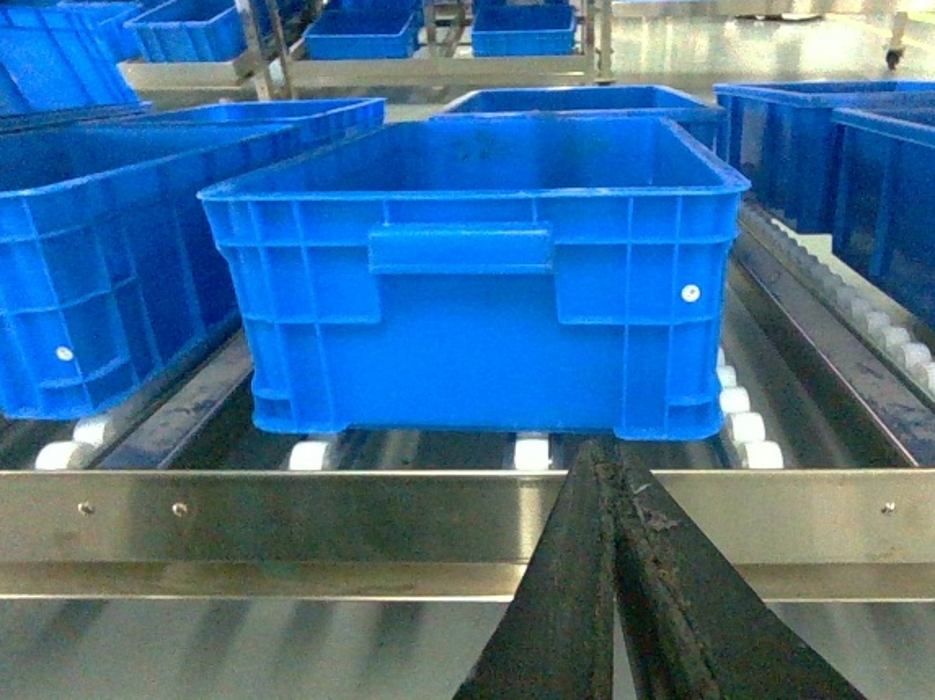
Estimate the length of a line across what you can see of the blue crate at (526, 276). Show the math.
Actual span ≈ 29.1 cm
Opposite edges: (232, 270), (723, 280)
Span in pixels = √((723 − 232)² + (280 − 270)²) = 491 px
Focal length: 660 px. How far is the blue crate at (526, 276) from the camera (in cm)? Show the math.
Distance from the camera = focal length × actual span / span in pixels = 660 × 29.1 / 491 = 39.1 cm
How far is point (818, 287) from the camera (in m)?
0.713
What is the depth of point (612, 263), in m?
0.368
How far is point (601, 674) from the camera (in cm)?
6.1
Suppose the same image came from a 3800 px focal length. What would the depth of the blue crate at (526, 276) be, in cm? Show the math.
Distance from the camera = focal length × actual span / span in pixels = 3800 × 29.1 / 491 = 225.2 cm
